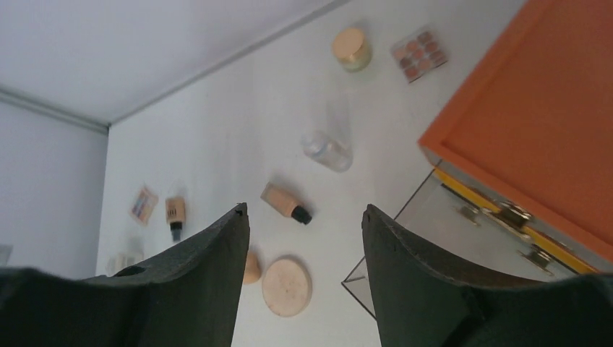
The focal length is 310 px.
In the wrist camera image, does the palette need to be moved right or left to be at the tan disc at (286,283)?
Left
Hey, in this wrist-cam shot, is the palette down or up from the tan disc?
Up
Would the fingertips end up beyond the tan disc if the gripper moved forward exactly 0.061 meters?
No
